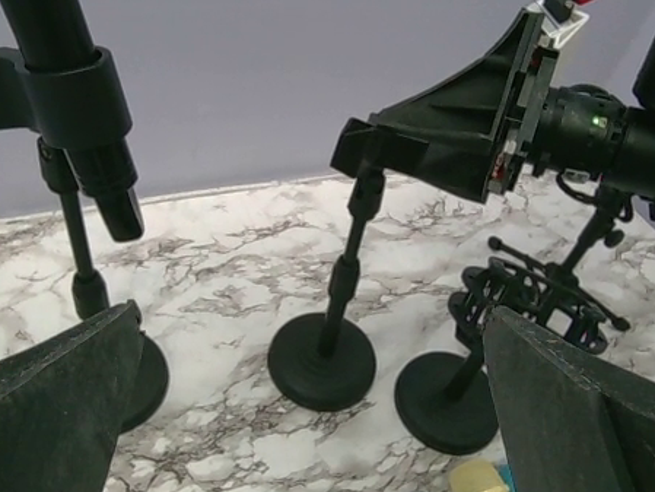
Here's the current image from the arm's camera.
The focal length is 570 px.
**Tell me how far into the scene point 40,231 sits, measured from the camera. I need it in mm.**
634 millimetres

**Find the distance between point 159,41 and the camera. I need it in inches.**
22.7 inches

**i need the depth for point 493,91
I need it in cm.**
36.0 centimetres

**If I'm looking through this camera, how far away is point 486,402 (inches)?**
22.3 inches

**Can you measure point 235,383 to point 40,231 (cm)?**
28.6 centimetres

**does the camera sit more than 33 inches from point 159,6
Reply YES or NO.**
NO

